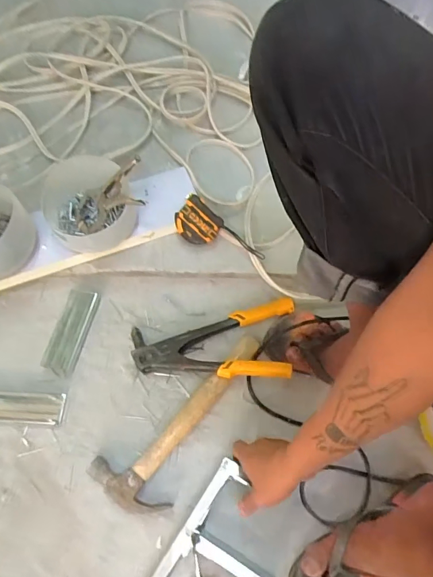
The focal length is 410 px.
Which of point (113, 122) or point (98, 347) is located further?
point (113, 122)

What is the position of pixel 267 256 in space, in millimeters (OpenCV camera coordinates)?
(89, -56, 724)

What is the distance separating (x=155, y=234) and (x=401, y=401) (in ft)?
1.610

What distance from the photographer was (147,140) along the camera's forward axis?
80.3cm

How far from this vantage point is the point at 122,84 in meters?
0.869

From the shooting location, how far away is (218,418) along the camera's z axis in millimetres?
637

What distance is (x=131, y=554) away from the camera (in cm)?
56.1

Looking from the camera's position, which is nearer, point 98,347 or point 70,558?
point 70,558

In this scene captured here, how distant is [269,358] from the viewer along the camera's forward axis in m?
0.663

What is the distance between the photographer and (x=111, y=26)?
2.919ft

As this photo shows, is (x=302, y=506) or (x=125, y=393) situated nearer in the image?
(x=302, y=506)

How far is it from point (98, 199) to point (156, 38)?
0.441m

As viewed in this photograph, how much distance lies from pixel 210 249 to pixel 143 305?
0.151m

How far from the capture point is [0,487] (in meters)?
0.603

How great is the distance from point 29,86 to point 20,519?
0.782 metres

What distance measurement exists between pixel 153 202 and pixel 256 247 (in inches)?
8.01

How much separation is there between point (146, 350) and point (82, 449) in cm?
17.5

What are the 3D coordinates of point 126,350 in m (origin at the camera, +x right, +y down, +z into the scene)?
(-0.149, 0.103, 0.689)

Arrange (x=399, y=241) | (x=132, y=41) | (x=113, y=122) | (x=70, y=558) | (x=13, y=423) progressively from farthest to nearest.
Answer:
(x=132, y=41) > (x=113, y=122) > (x=13, y=423) > (x=70, y=558) > (x=399, y=241)

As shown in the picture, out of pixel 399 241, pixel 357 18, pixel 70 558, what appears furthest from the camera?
pixel 70 558

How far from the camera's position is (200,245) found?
2.370 feet

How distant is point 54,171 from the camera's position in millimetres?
687

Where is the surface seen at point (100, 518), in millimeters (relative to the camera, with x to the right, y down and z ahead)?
(-162, 321, 579)
